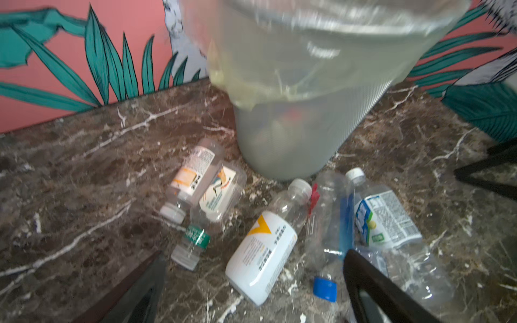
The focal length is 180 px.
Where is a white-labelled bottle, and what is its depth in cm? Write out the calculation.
Location: (261, 255)
Endpoints: (240, 293), (301, 179)
Span in pixels = sqrt((301 - 240)^2 + (293 - 179)^2) = 129 px
Actual span: about 18.7 cm
Distance from the camera = focal length * actual span / span in pixels = 180 * 18.7 / 129 = 26.1 cm
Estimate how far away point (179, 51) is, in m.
0.499
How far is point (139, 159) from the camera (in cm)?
39.3
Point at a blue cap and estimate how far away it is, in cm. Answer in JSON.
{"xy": [325, 287], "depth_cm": 24.6}
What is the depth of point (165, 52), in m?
0.484
